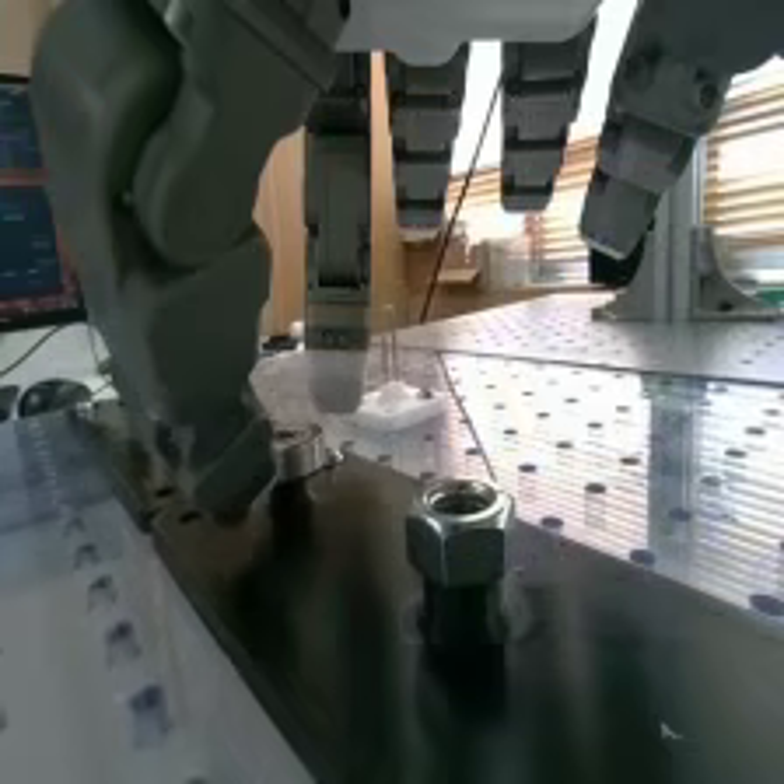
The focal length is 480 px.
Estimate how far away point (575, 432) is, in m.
0.193
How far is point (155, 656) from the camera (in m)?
0.102
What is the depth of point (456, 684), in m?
0.079
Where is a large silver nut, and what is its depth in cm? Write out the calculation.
Pixel: (456, 533)
Opposite edges: (407, 533), (502, 533)
Size in pixels = 502 − 407 = 95 px
Physical size ≈ 1.7 cm
Depth = focal length × physical size / size in pixels = 480 × 1.7 / 95 = 8.6 cm
